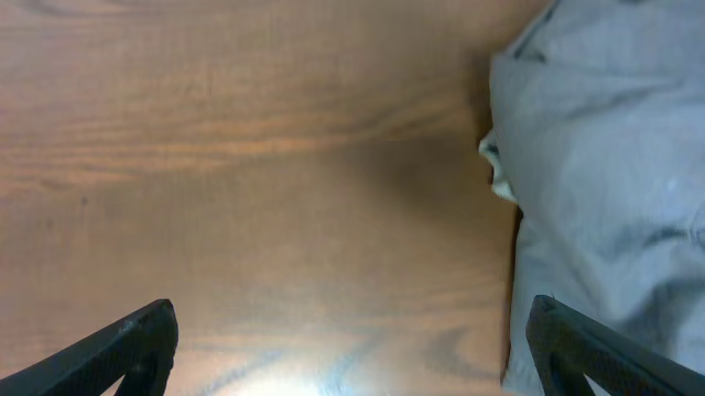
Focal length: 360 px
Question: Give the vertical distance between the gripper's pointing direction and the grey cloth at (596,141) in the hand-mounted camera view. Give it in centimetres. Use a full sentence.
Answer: In the gripper frame, the vertical correction needed to align with the grey cloth is 0.8 cm up.

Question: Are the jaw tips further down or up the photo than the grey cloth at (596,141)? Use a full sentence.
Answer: The jaw tips are further down in the photo.

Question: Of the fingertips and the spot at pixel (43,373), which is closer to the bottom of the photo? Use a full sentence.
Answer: The spot at pixel (43,373) is closer to the bottom edge than the fingertips.

